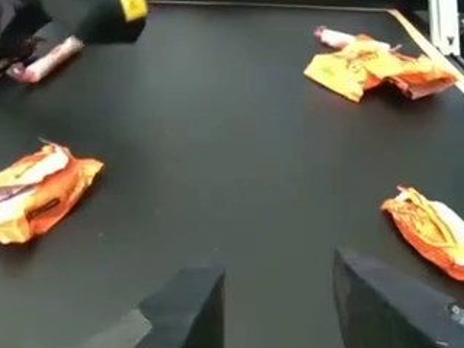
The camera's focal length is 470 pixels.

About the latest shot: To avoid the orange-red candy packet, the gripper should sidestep right.
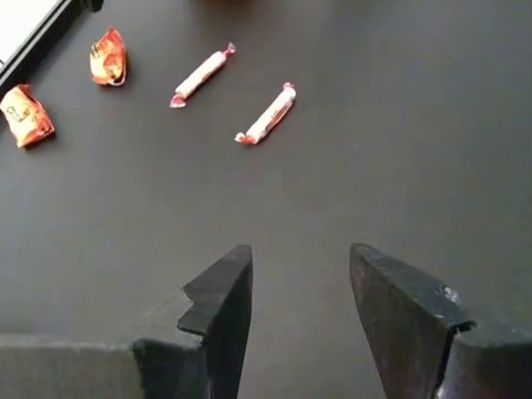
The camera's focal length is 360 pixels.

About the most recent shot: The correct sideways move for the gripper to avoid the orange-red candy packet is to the right.
